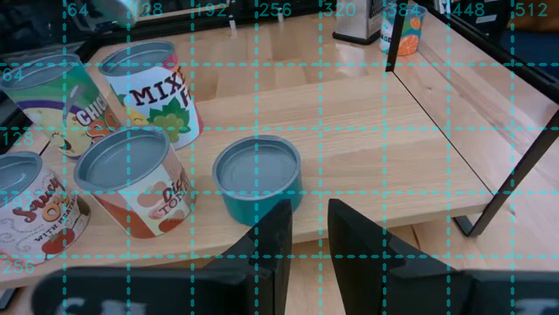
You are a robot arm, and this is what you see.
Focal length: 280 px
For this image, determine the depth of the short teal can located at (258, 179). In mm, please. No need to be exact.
Depth: 203mm.
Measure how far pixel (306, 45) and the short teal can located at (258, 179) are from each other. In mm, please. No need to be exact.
My estimate is 400mm.
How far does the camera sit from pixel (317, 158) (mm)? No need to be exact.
248mm or so.
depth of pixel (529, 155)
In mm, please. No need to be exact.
169mm.
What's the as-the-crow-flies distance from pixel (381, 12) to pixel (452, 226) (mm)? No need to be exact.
About 411mm apart.
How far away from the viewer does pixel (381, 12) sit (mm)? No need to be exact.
That's 499mm.
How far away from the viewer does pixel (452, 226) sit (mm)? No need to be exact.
Estimated at 240mm.
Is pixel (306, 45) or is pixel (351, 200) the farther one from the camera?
The more distant is pixel (306, 45).
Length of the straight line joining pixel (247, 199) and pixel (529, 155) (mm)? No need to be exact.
Approximately 175mm.
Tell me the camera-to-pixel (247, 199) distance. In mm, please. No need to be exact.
About 183mm.
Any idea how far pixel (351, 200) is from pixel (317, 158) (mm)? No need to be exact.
That's roughly 52mm.
